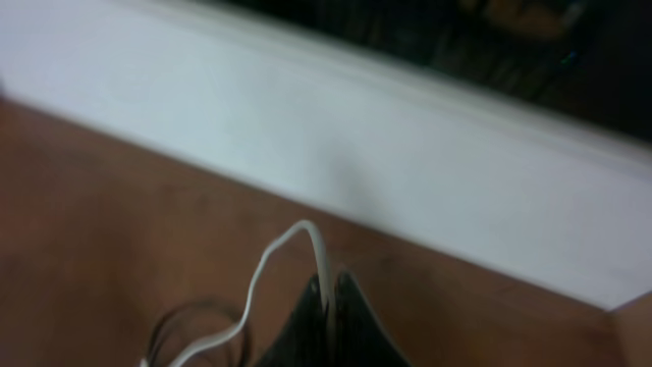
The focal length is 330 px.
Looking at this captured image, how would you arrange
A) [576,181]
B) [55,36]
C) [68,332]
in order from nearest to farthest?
[68,332] < [576,181] < [55,36]

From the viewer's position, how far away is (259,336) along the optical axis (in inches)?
23.56

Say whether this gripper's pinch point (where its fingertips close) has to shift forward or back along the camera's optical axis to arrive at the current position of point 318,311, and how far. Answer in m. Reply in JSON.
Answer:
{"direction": "back", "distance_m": 0.024}

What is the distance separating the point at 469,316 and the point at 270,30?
0.70m

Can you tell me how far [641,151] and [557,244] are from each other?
0.24m

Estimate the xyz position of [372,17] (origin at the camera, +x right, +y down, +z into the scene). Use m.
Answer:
(0.087, -0.288, 0.577)

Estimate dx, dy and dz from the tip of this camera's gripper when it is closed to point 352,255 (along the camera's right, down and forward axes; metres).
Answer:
(0.069, 0.132, 0.660)

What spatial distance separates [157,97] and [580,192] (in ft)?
2.84

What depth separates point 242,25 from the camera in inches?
22.59

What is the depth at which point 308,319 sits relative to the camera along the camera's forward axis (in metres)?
0.07

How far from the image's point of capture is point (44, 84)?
2.535 ft

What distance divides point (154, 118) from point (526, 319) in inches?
37.45

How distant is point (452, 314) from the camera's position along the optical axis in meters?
0.70

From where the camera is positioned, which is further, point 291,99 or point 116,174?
point 116,174

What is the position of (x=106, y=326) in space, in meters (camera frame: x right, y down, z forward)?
(-0.373, 0.249, 0.563)

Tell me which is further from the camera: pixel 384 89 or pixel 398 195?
pixel 398 195

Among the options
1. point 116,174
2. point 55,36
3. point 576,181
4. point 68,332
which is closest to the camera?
point 68,332

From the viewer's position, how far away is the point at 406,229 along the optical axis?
0.80m

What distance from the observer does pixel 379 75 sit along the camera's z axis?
564mm

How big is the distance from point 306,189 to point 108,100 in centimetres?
49.9

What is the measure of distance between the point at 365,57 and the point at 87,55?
57.8cm

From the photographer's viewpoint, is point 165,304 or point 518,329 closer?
point 165,304

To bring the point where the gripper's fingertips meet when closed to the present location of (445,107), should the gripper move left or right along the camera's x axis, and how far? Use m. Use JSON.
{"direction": "right", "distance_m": 0.211}

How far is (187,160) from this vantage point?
82.6 cm

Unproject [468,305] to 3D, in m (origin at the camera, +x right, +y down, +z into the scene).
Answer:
(0.319, 0.271, 0.722)

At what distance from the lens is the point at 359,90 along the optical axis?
58.4cm

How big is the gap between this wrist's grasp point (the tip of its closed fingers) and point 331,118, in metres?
0.56
